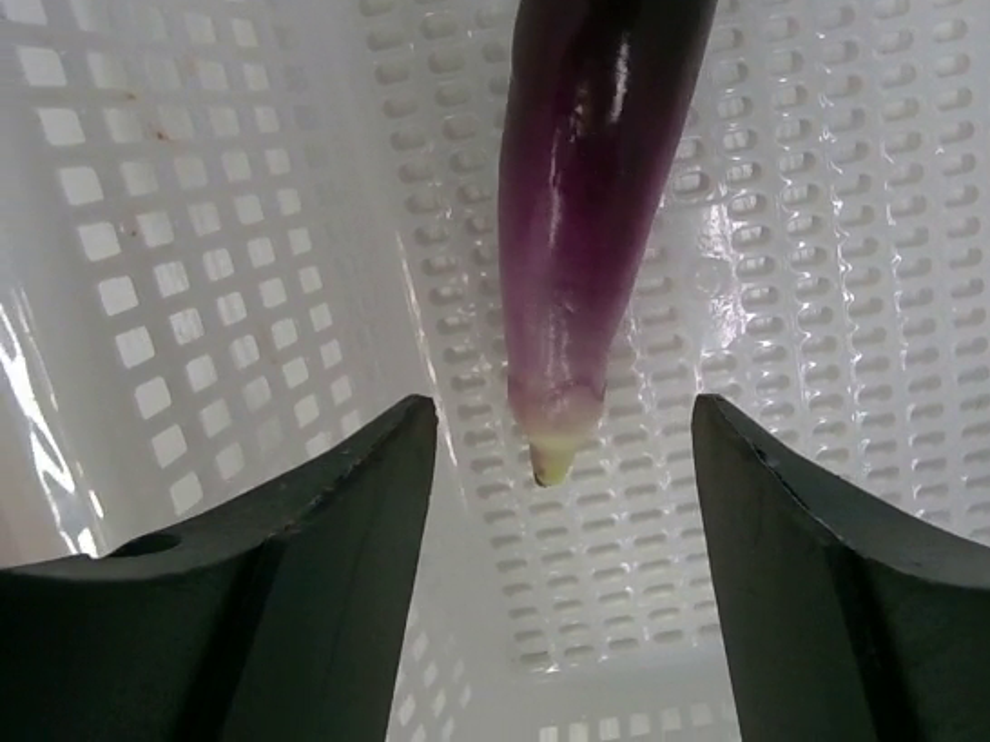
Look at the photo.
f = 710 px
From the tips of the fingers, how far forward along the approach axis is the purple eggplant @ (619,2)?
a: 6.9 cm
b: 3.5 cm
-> a
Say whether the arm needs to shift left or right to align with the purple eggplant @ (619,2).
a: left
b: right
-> b
